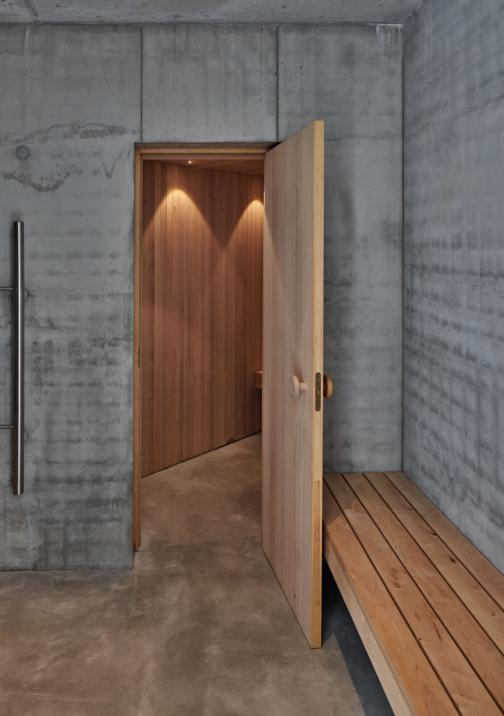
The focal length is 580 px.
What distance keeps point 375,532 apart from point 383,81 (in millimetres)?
2211

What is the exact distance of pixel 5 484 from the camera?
9.80ft

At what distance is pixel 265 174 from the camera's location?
3.09m

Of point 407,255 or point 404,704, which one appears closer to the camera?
point 404,704

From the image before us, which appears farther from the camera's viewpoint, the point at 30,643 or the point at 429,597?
the point at 30,643

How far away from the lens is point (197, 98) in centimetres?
291

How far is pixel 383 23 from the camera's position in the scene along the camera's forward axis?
2.92 metres

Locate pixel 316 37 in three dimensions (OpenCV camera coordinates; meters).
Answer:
(0.32, -1.61, 2.91)

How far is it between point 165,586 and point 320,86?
2.62 meters

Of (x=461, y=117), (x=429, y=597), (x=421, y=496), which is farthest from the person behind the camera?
(x=421, y=496)

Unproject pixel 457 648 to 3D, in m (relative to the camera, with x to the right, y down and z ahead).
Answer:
(0.58, 0.82, 1.64)

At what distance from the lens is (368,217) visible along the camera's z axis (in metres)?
3.00

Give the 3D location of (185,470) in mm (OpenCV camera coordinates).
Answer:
(-529, 888, 4562)

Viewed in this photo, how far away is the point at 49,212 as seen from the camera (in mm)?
2928

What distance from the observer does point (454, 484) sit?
2.45 m

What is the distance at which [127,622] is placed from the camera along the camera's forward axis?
2.54 metres

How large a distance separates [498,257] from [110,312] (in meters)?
1.86

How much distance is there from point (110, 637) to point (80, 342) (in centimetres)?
140

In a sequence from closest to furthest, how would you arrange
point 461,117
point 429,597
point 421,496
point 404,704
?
point 404,704
point 429,597
point 461,117
point 421,496

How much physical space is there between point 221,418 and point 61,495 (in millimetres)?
2296

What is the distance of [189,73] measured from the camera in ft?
9.53

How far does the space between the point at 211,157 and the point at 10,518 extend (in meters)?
2.16

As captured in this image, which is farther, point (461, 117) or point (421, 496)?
point (421, 496)
